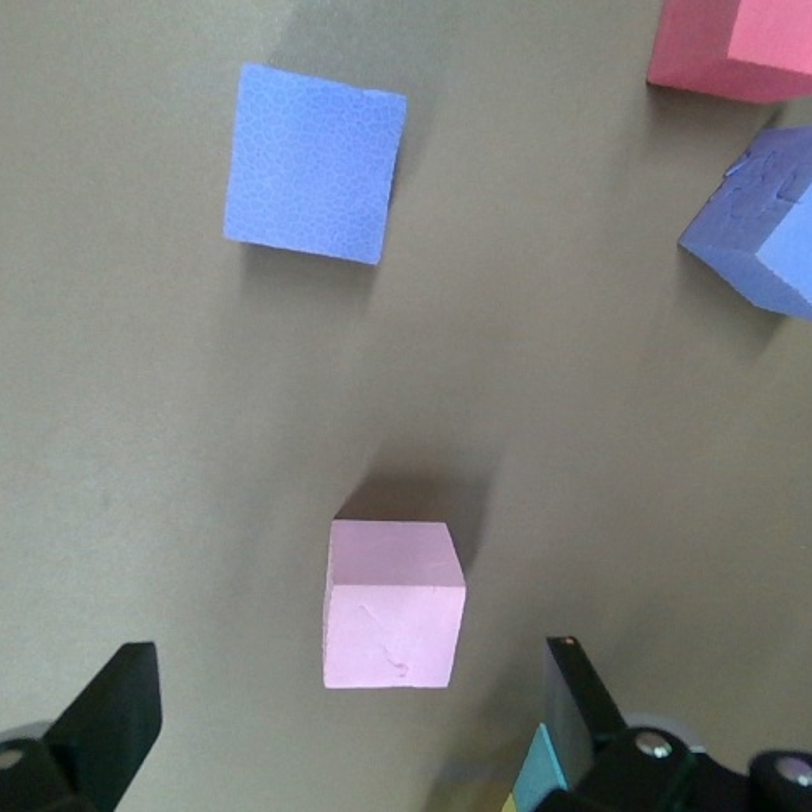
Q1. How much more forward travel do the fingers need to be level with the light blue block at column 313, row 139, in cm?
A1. 8.3 cm

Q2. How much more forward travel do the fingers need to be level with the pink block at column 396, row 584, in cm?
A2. 13.3 cm

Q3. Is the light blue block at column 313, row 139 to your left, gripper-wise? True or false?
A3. true

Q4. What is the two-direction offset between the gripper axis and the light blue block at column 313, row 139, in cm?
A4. 1.8 cm left, 14.6 cm up

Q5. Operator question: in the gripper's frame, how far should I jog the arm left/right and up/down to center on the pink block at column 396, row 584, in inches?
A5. 0.5 in right, 1.4 in down

